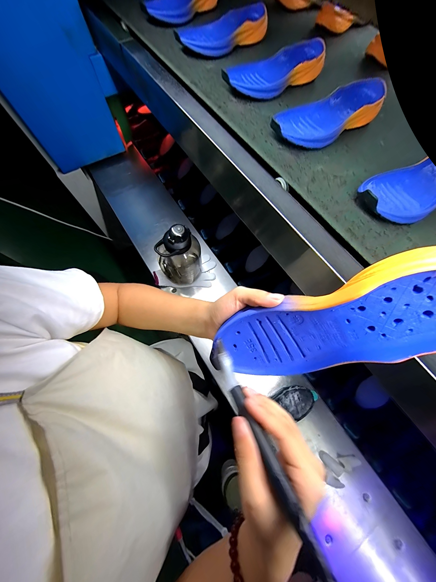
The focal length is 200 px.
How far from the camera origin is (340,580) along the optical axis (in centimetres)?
47.7

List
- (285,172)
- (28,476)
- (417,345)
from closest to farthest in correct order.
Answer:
(28,476) → (417,345) → (285,172)

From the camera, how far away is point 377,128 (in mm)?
413

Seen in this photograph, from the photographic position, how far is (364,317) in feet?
0.600

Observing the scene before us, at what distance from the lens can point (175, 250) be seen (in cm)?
53.9

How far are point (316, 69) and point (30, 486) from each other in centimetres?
78.5

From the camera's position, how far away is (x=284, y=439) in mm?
162

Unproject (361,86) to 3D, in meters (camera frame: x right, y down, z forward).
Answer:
(0.287, -0.409, 0.400)

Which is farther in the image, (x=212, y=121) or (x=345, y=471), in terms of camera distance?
(x=345, y=471)

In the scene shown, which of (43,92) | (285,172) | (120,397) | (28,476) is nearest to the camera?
(28,476)

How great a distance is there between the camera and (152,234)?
78.8cm

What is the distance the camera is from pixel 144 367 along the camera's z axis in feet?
0.898

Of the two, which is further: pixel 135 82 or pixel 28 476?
pixel 135 82

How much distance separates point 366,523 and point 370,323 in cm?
70.1

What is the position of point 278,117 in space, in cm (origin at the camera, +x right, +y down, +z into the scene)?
(11.1, -31.5, 36.4)

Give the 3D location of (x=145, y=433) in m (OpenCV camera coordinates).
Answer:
(-0.078, 0.153, 0.216)

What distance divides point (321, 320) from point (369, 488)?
67.2 cm

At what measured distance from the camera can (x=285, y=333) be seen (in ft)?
0.741

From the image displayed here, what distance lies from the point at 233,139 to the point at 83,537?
0.532 meters

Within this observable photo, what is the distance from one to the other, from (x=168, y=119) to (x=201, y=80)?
0.378ft

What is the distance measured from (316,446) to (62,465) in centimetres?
65.5

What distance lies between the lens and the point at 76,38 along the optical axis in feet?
1.886

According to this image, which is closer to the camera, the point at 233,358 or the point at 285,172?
the point at 233,358
